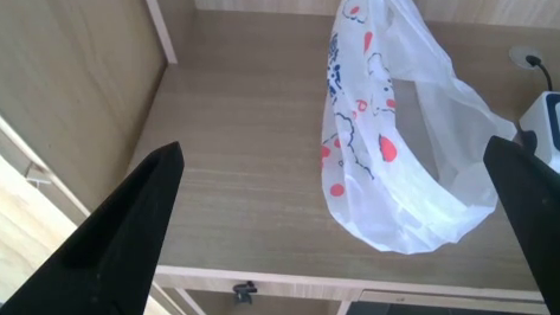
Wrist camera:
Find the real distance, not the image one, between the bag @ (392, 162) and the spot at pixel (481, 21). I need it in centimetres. 43.0
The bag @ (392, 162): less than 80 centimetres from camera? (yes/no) Yes
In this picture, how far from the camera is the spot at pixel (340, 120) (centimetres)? 46.1
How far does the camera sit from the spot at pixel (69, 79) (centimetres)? 41.6
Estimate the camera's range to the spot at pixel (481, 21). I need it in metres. 0.660
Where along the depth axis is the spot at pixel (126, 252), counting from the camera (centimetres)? 8.9
